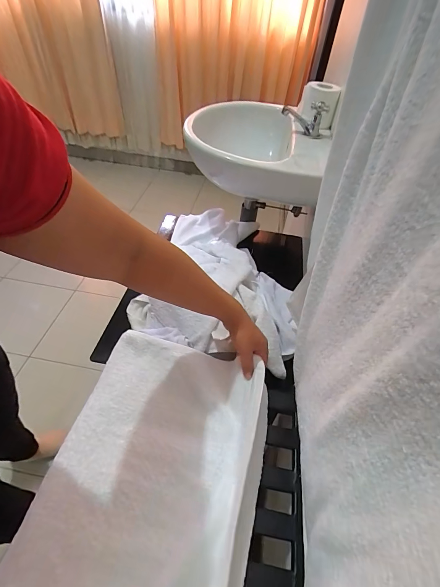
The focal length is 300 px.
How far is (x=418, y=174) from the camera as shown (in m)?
0.238

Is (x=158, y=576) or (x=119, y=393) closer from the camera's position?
(x=158, y=576)

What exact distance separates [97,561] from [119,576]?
0.036 metres

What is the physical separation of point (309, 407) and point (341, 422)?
15.5cm

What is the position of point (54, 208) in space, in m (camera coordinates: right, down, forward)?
(-0.134, -0.069, 0.243)

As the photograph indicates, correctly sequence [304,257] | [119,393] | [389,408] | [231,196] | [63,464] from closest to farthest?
[389,408] → [63,464] → [119,393] → [304,257] → [231,196]

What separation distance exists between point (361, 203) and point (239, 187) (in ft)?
1.467

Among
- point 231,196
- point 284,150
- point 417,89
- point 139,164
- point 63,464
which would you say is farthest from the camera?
point 139,164

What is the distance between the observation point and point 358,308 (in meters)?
0.332

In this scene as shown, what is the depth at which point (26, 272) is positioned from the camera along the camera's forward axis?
148.9 centimetres

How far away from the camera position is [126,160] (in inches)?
95.86

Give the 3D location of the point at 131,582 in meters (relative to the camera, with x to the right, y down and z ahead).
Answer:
(-0.115, 0.373, 0.387)

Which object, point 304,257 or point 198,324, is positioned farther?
point 304,257

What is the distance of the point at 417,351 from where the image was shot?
0.194 m

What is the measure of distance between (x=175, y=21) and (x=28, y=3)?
0.902 metres

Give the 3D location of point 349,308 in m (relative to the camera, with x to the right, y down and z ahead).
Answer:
(0.154, 0.018, 0.356)

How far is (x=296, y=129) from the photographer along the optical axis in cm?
85.9

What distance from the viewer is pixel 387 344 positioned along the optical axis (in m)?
0.240

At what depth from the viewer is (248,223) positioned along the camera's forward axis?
1030 millimetres

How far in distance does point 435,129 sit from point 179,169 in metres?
2.338

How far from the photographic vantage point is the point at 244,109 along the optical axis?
0.945 m

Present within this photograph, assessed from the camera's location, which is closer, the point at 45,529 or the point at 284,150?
the point at 45,529
